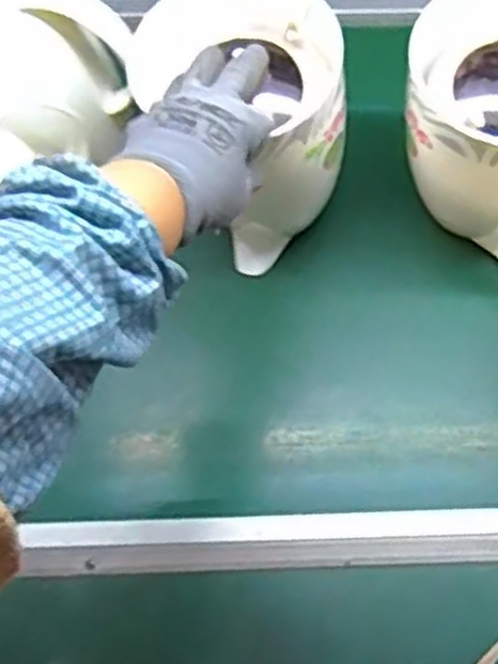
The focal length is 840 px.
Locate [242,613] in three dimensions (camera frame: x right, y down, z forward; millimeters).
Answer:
(-4, 208, 625)

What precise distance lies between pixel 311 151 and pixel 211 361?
0.244 meters

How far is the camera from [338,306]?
30.52 inches

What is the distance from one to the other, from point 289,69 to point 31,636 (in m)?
0.461

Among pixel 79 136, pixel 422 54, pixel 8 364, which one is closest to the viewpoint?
pixel 8 364

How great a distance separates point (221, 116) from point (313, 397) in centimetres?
32.3

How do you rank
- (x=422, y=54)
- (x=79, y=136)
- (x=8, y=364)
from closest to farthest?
(x=8, y=364) < (x=422, y=54) < (x=79, y=136)

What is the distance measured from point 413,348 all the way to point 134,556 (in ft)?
0.999

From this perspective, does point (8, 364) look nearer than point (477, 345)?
Yes

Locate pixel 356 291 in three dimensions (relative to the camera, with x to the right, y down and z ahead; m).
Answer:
(0.100, -0.037, 0.771)

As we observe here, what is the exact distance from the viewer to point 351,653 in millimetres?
609

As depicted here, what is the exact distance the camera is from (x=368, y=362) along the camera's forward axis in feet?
2.542

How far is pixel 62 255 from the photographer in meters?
0.405

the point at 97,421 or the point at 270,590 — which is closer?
the point at 270,590

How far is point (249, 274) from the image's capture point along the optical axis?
2.488ft

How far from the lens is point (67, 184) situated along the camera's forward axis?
432mm

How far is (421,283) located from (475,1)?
0.823ft

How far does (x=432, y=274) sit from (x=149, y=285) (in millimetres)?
382

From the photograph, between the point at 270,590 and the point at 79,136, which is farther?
the point at 79,136

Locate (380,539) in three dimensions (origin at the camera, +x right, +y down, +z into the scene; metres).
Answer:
(0.102, 0.160, 0.635)

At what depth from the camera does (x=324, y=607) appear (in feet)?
2.035

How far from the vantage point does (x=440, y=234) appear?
2.465 feet

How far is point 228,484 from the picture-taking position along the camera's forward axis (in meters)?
0.763
